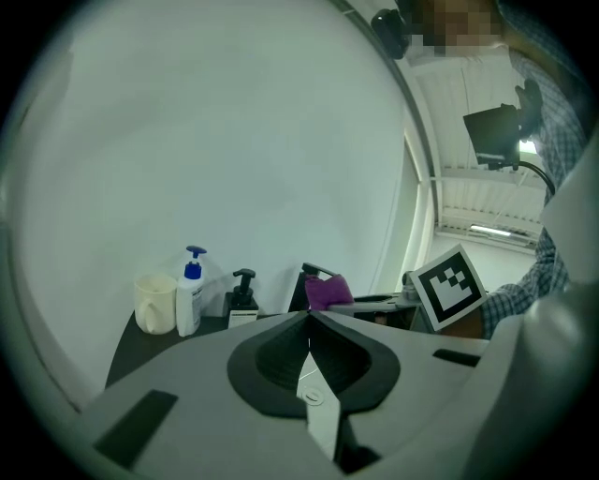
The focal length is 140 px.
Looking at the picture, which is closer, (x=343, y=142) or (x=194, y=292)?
(x=194, y=292)

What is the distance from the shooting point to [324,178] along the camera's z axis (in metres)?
0.449

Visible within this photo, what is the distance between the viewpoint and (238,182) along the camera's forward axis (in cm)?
29.6

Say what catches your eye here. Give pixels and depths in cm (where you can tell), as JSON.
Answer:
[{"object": "black pump soap dispenser", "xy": [243, 298], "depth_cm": 31.6}, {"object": "purple cloth", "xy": [328, 291], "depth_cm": 20.4}, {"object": "cream cup", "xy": [156, 302]}, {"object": "blue pump", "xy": [190, 294], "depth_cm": 21.2}]

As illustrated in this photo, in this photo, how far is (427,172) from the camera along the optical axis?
5.785 ft

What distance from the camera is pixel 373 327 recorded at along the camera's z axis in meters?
0.076

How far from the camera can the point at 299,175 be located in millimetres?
389

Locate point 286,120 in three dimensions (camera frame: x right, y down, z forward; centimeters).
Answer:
(-4.3, -33.7, 32.6)

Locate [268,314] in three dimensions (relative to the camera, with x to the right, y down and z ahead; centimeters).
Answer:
(-10.9, 23.8, 41.6)

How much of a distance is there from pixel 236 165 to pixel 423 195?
3.013 metres

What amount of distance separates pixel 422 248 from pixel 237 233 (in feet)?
11.929

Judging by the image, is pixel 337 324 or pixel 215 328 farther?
pixel 215 328

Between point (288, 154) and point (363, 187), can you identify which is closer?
point (288, 154)

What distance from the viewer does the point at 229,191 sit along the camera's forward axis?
290 millimetres

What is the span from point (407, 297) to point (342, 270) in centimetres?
49.5

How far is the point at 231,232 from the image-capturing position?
311 millimetres

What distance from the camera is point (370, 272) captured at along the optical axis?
0.823 meters

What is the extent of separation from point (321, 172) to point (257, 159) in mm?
216
